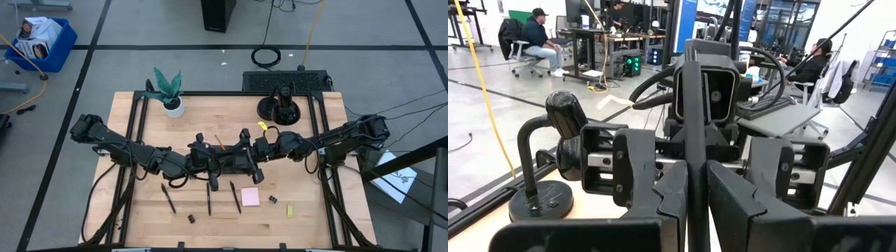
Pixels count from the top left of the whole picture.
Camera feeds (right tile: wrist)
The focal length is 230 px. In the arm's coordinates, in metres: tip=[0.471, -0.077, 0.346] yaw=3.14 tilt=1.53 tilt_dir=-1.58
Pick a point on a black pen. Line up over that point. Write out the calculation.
Black pen: pixel (692, 139)
Spot straight below the gripper: (694, 167)
Gap right in the picture ≈ -0.003 m
Gap up in the picture ≈ 0.003 m
Picture right, in the arm's axes = (cos(yaw), sin(yaw)) = (cos(3.14), sin(3.14)) = (-1.000, 0.002)
Picture up, in the arm's axes = (-sin(yaw), cos(yaw)) = (-0.002, -1.000)
Move = gap right × picture right + gap up × picture up = -0.003 × (-1.000, 0.002) + 0.003 × (-0.002, -1.000) = (0.003, -0.003) m
New position = tip + move = (0.471, -0.077) + (0.003, -0.003) = (0.474, -0.080) m
Length of the move = √(0.003² + (-0.003)²) = 0.004 m
Lined up already (within 0.02 m)? 0.004 < 0.02, so yes
